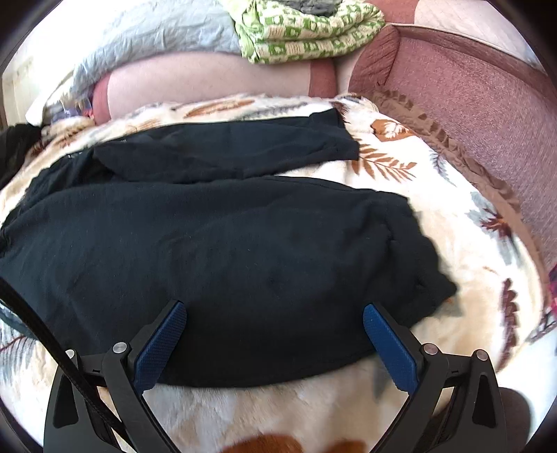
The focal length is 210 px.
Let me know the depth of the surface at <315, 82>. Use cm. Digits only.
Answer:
51
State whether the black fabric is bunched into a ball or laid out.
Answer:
The black fabric is laid out, with part of it folded over at the top.
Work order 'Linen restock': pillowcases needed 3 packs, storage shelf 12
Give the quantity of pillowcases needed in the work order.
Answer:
3 packs
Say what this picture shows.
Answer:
It shows a black cloth spread on a leaf-print cover, with a gripper's blue-padded fingers in front of it.
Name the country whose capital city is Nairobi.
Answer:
Kenya
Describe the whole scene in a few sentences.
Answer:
A large piece of black fabric lies on a pale cover printed with brown and dark leaves. Behind it are bundles of grey, pink and green-and-white patterned cloth. Two dark gripper fingers with blue pads reach in from the bottom of the view.
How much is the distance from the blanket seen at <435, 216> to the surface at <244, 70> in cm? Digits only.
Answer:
58
